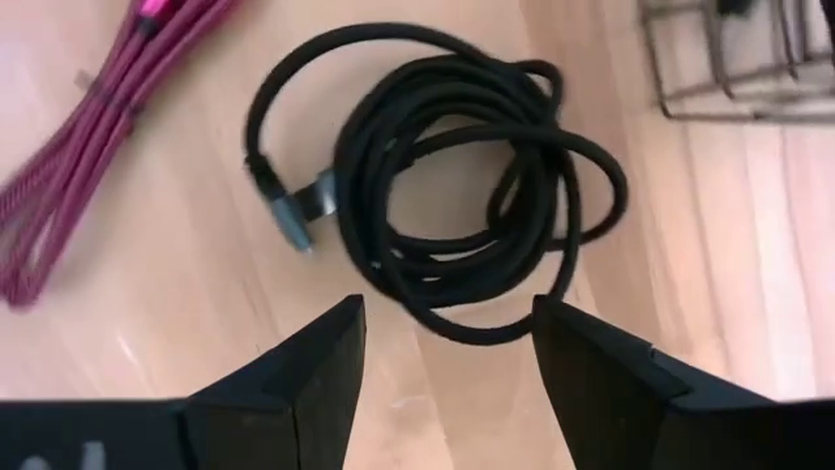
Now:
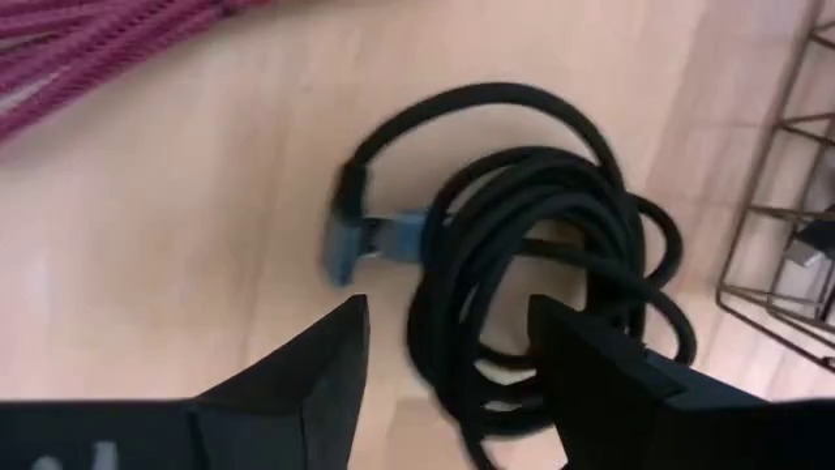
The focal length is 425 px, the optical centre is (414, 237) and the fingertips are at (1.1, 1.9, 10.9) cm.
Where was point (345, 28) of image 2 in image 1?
[220, 79]
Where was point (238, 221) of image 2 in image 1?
[222, 247]
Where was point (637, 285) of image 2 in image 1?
[542, 136]
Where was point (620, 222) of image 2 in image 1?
[498, 90]
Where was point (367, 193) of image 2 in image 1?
[278, 174]
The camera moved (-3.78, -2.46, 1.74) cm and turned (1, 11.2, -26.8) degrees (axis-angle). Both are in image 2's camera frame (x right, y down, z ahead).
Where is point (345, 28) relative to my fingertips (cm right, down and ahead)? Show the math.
In image 1: (220, 79)
Lens distortion: small
Without the rotation = (220, 79) rotated by (-1, -11.2, 26.8) degrees = (218, -24)
Parallax in x = 218 − 345 = -127 px
Pixels from centre = 218 − 414 = -196 px
Depth = (focal length × move right − pixels from centre × move ahead) / parallax = (425 × (-3.78) − (-196) × 1.74) / (-127) = (-1606.5 − (-341.04)) / (-127) = -1265.46 / (-127) = 10.0 cm
Right of the camera = (x − centre x) × depth / focal length = (345 − 414) × 10.0 / 425 = -1.6 cm
Down from the camera = (y − centre y) × depth / focal length = (28 − 237) × 10.0 / 425 = -4.9 cm
Offset = (right, down, depth) − fingertips = (-1.6, -4.9, 10.0) − (1.1, 1.9, 10.9) = (-2.7, -6.8, -0.9) cm
Between the fingers? no
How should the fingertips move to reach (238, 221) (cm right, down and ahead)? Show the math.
In image 1: (222, 247)
Lens distortion: small
Without the rotation = (222, 247) rotated by (-1, -11.2, 26.8) degrees = (131, 137)
Parallax in x = 131 − 238 = -107 px
Pixels from centre = 131 − 414 = -283 px
Depth = (focal length × move right − pixels from centre × move ahead) / parallax = (425 × (-3.78) − (-283) × 1.74) / (-107) = (-1606.5 − (-492.42)) / (-107) = -1114.08 / (-107) = 10.4 cm
Right of the camera = (x − centre x) × depth / focal length = (238 − 414) × 10.4 / 425 = -4.3 cm
Down from the camera = (y − centre y) × depth / focal length = (221 − 237) × 10.4 / 425 = -0.4 cm
Offset = (right, down, depth) − fingertips = (-4.3, -0.4, 10.4) − (1.1, 1.9, 10.9) = (-5.4, -2.3, -0.5) cm
Between the fingers? no
